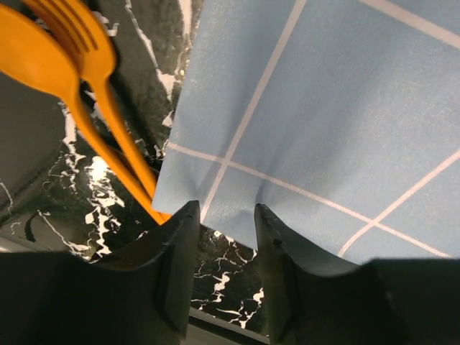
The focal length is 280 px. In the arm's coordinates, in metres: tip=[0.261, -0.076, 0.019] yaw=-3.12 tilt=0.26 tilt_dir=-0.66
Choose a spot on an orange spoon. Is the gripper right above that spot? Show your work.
Orange spoon: at (47, 70)
Spot straight below the gripper: (229, 203)
Gap right in the picture ≈ -0.080 m
Gap up in the picture ≈ 0.069 m
Picture right, in the arm's axes = (cos(yaw), sin(yaw)) = (cos(-3.12), sin(-3.12)) = (-1.000, -0.022)
Picture up, in the arm's axes = (-sin(yaw), cos(yaw)) = (0.022, -1.000)
Move = gap right × picture right + gap up × picture up = -0.080 × (-1.000, -0.022) + 0.069 × (0.022, -1.000) = (0.082, -0.067) m
Target = tip + move = (0.261, -0.076) + (0.082, -0.067) = (0.343, -0.143) m
Length of the move = √(0.082² + (-0.067)²) = 0.106 m
Lined up (within 0.02 m)? 0.106 ≥ 0.02, so no
